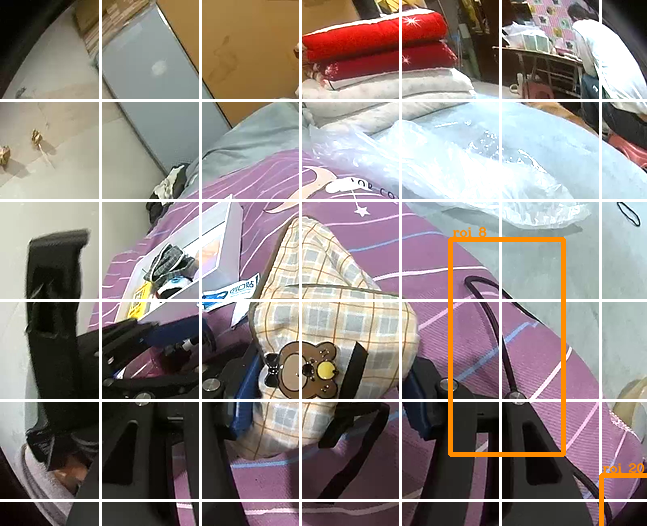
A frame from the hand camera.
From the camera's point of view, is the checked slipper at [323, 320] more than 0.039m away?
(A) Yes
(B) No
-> (A)
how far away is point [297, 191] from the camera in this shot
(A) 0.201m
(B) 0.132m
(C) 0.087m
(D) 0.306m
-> (D)
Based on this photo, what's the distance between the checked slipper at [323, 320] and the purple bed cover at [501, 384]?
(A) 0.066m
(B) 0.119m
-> (B)
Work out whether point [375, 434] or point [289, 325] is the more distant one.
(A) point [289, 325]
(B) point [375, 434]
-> (B)
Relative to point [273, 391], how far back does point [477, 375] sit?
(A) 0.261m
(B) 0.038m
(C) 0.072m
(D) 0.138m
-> (B)
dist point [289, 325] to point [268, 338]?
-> 0.011m
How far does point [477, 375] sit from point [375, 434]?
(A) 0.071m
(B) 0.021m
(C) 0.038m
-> (A)
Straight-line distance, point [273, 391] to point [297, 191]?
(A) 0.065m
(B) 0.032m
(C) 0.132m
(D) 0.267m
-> (D)
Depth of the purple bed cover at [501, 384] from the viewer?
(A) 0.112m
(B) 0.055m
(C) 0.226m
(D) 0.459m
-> (A)
